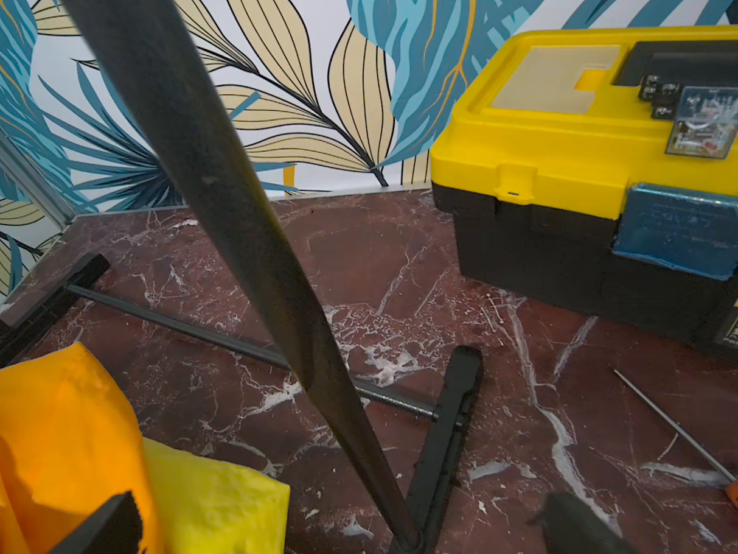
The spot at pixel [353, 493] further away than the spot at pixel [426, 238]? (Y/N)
N
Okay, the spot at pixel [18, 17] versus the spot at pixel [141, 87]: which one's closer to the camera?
the spot at pixel [141, 87]
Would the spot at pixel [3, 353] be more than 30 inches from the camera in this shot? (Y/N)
N
